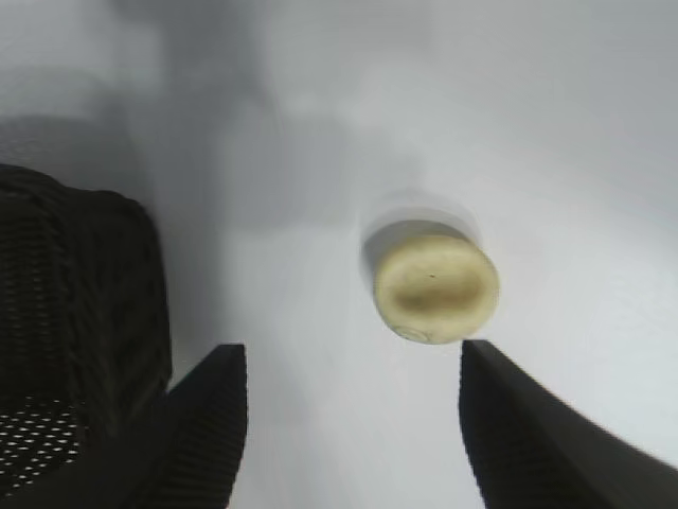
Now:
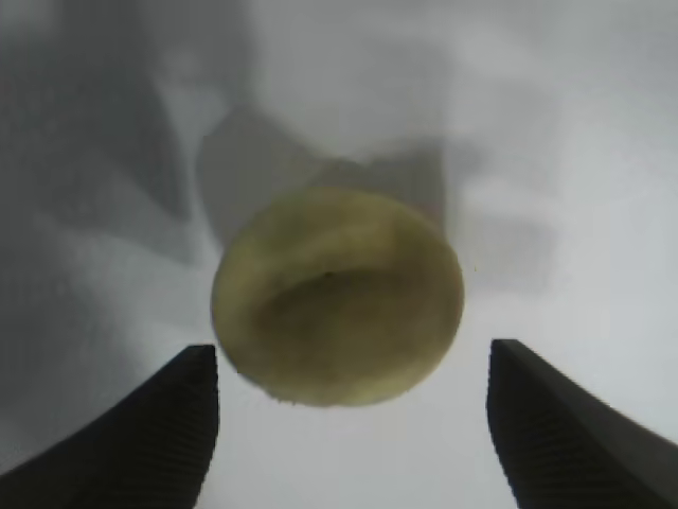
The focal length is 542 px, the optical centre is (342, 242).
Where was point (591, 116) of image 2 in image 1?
[565, 208]
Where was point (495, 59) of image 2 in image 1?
[518, 177]
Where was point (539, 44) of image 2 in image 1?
[540, 172]
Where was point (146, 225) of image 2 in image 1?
[331, 241]
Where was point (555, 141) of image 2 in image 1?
[547, 219]
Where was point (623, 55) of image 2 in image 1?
[581, 181]
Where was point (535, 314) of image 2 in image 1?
[533, 309]
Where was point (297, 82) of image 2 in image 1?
[419, 178]
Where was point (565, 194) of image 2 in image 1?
[551, 246]
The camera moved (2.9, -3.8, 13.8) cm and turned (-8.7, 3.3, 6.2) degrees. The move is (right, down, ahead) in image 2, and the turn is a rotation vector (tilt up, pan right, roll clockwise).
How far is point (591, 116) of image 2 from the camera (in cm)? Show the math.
In image 1: (565, 208)
Lens distortion: small
Without the rotation = (565, 208) rotated by (8.7, -3.3, -6.2) degrees = (525, 103)
Disparity in x = 525 - 591 = -66 px
Pixels from centre = 525 - 342 = 183 px
Depth = (focal length * move right - pixels from centre * move ahead) / disparity = (542 * 2.9 - 183 * 13.8) / (-66) = (1571.8 - 2525.4) / (-66) = -953.6 / (-66) = 14.4 cm
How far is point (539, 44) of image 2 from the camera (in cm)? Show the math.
In image 1: (540, 172)
Lens distortion: small
Without the rotation = (540, 172) rotated by (8.7, -3.3, -6.2) degrees = (498, 68)
Disparity in x = 498 - 539 = -41 px
Pixels from centre = 498 - 342 = 156 px
Depth = (focal length * move right - pixels from centre * move ahead) / disparity = (542 * 2.9 - 156 * 13.8) / (-41) = (1571.8 - 2152.8) / (-41) = -581 / (-41) = 14.2 cm
